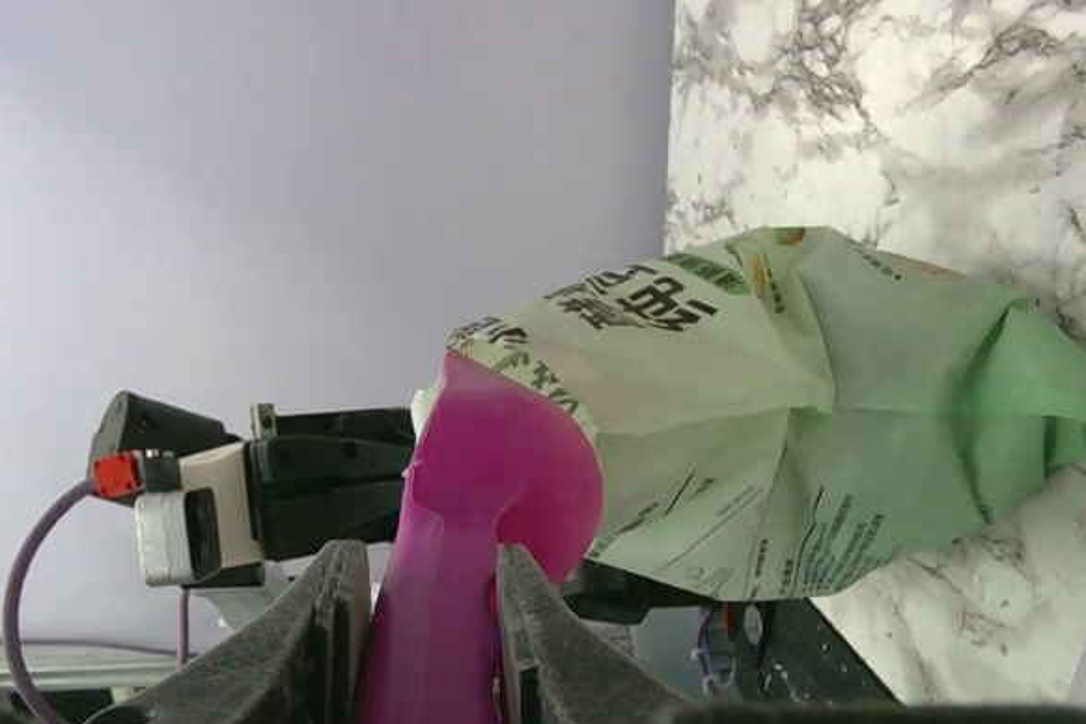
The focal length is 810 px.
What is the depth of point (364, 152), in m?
0.817
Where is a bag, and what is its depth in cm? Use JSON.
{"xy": [823, 392], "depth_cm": 26.8}
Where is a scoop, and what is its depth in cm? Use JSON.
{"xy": [506, 476], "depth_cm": 18.2}
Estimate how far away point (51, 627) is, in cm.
97.6
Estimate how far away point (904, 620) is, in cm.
40.7
